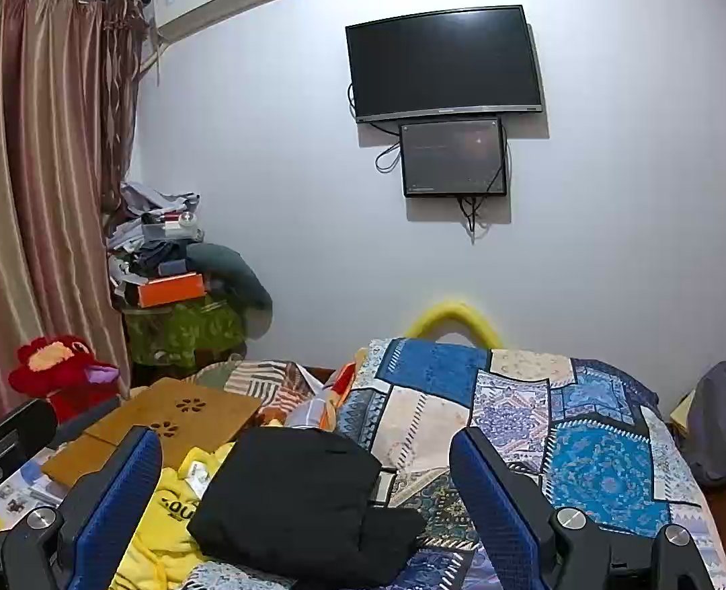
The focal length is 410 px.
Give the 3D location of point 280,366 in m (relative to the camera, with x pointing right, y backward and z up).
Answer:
(-0.252, -1.246, -0.221)

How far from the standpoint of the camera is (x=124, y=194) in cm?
190.8

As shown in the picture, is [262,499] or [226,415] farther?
[226,415]

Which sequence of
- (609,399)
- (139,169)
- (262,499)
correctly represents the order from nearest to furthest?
(262,499)
(609,399)
(139,169)

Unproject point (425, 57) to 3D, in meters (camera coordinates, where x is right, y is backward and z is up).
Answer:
(0.266, -1.380, 0.897)

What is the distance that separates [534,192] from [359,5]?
1057 millimetres

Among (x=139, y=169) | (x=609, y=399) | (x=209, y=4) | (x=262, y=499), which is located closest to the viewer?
(x=262, y=499)

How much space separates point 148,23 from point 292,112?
3.900 ft

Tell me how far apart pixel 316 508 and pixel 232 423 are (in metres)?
0.501

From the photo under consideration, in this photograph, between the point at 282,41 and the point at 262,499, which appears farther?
the point at 282,41

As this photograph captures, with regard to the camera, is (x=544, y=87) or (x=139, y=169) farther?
(x=139, y=169)

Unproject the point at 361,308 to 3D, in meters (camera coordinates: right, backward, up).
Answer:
(-0.004, -1.792, -0.058)

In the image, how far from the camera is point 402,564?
41.3cm

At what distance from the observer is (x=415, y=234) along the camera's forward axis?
163.9 cm

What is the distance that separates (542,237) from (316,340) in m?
1.092

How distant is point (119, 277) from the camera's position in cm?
168.3

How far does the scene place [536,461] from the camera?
0.614 meters

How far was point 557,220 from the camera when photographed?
1.423 m

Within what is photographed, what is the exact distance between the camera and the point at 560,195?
1.397 meters

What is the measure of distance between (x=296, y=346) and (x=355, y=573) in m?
1.597

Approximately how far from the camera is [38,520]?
63mm

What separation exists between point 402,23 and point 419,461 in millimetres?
1517

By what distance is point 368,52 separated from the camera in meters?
1.447
